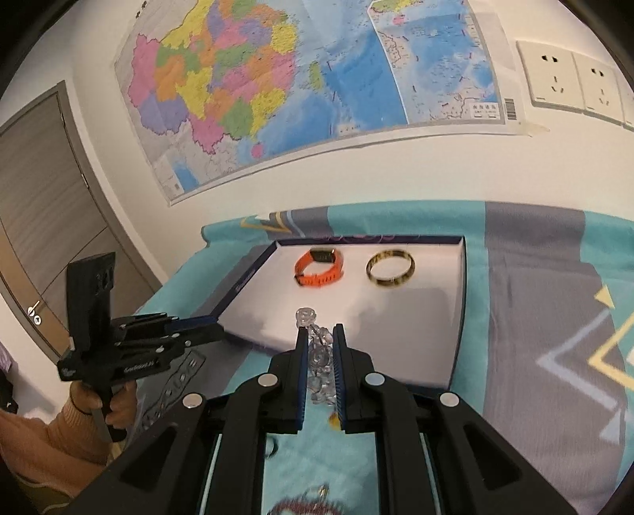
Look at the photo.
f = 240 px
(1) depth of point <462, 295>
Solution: 0.200 m
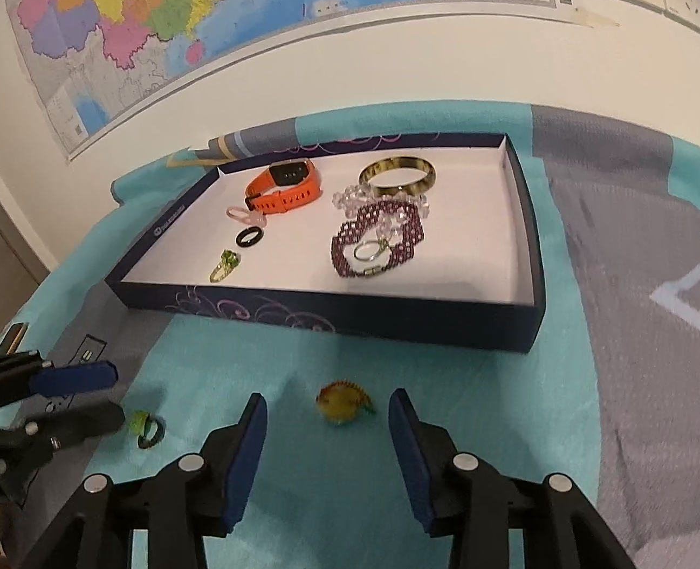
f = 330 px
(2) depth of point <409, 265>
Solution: 0.188 m
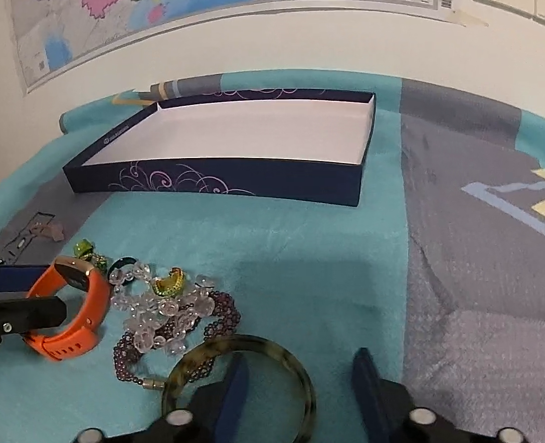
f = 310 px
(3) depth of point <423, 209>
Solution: 0.194 m
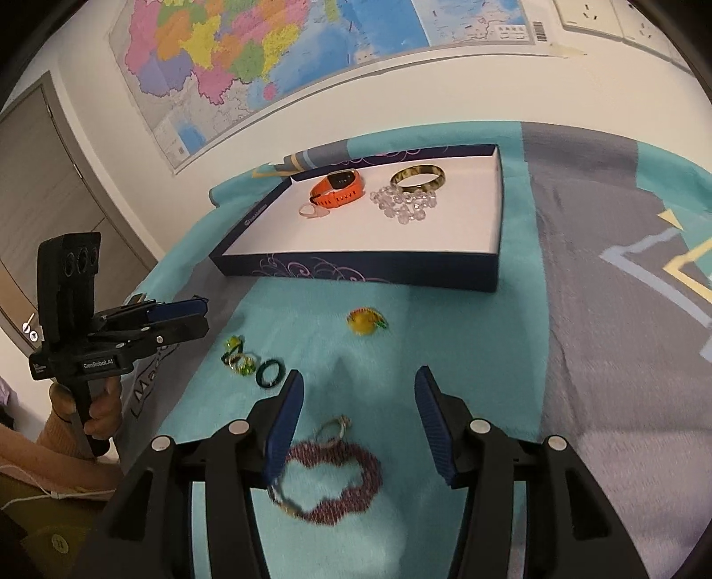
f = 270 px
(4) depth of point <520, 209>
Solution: 0.196 m
